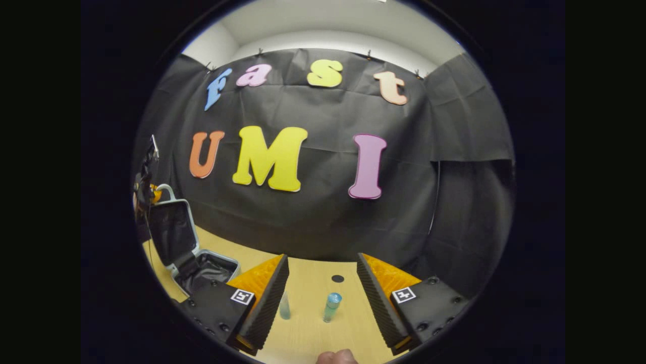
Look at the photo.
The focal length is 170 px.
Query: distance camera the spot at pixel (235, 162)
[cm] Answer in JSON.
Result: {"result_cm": 76.6}
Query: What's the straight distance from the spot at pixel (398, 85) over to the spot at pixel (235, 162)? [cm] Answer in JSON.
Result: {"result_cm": 105.7}
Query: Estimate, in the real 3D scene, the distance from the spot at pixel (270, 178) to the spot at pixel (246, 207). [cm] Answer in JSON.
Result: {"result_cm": 21.6}
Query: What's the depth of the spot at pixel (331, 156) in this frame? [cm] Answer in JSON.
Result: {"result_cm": 70.4}
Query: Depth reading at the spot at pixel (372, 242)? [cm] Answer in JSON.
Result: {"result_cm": 77.4}
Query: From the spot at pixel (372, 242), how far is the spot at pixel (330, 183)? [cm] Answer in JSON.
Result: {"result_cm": 39.4}
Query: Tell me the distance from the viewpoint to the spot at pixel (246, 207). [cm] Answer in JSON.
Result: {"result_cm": 77.6}
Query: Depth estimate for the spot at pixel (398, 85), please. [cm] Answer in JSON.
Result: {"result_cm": 67.8}
